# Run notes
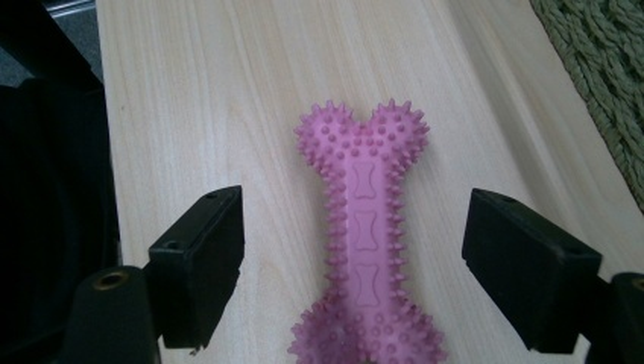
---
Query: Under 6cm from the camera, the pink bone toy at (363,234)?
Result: nope
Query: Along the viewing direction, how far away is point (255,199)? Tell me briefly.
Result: Measured from the camera, point (255,199) is 16.4cm away.
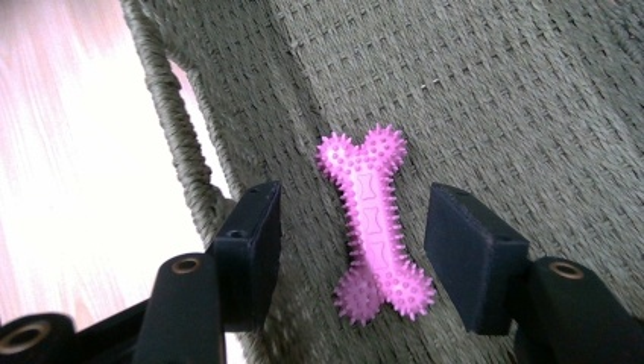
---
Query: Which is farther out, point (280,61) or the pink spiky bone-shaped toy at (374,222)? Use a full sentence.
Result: Between point (280,61) and the pink spiky bone-shaped toy at (374,222), the one lying at greater depth is point (280,61).
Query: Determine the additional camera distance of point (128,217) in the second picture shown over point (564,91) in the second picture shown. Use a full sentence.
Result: The depth of point (128,217) in the second picture shown minus the depth of point (564,91) in the second picture shown comes out to 4.4cm.
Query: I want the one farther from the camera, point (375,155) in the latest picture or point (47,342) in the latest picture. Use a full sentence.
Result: Of point (375,155) in the latest picture and point (47,342) in the latest picture, the one farther from the camera is point (375,155) in the latest picture.
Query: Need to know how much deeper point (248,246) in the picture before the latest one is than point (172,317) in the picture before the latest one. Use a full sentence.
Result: Measured from the camera, point (248,246) in the picture before the latest one sits behind point (172,317) in the picture before the latest one by 8.9cm.
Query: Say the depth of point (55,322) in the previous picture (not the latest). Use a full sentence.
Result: Point (55,322) in the previous picture (not the latest) has a depth from the camera of 21.2cm.
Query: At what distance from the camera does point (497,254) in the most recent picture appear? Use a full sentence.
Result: The distance from the camera to point (497,254) in the most recent picture is 7.0cm.
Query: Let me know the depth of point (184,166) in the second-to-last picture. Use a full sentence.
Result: In camera coordinates, point (184,166) in the second-to-last picture has a depth of 17.1cm.
